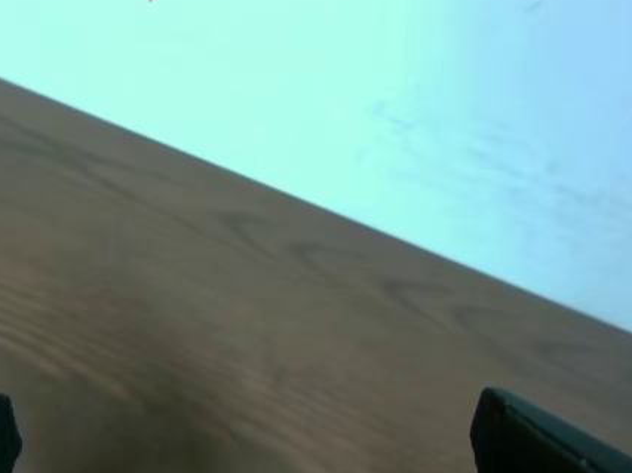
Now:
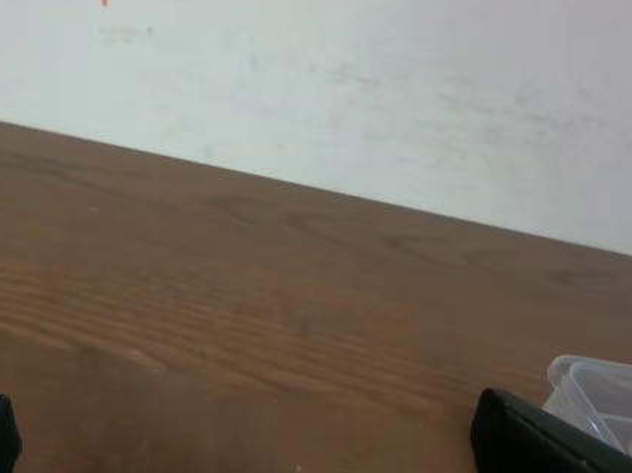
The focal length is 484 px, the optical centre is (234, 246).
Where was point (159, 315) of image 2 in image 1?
[149, 348]
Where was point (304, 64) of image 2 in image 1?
[342, 95]
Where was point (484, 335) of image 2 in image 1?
[448, 409]
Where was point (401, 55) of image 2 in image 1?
[441, 105]
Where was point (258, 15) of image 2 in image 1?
[304, 39]
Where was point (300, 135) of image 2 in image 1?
[325, 161]
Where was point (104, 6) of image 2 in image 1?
[150, 1]
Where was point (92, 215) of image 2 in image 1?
[106, 223]
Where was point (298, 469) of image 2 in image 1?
out of view
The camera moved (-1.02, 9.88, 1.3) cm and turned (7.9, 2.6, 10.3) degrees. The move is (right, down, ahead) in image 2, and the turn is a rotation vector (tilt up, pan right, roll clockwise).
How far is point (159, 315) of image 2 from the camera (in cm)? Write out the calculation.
In image 1: (149, 348)
Lens distortion: small
With the camera's turn undone = (149, 348) rotated by (-7.9, -2.6, -10.3) degrees = (149, 438)
Parallax in y = 438 - 315 = 123 px
Pixels from centre = 438 - 246 = 192 px
Depth = (focal length * move down - pixels from centre * move ahead) / parallax = (484 * 9.88 - 192 * 1.3) / 123 = (4781.92 - 249.6) / 123 = 4532.32 / 123 = 36.8 cm
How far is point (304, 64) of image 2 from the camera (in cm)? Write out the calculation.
In image 1: (342, 95)
Lens distortion: small
With the camera's turn undone = (342, 95) rotated by (-7.9, -2.6, -10.3) degrees = (294, 152)
Parallax in y = 152 - 64 = 88 px
Pixels from centre = 152 - 246 = -94 px
Depth = (focal length * move down - pixels from centre * move ahead) / parallax = (484 * 9.88 - (-94) * 1.3) / 88 = (4781.92 - (-122.2)) / 88 = 4904.12 / 88 = 55.7 cm
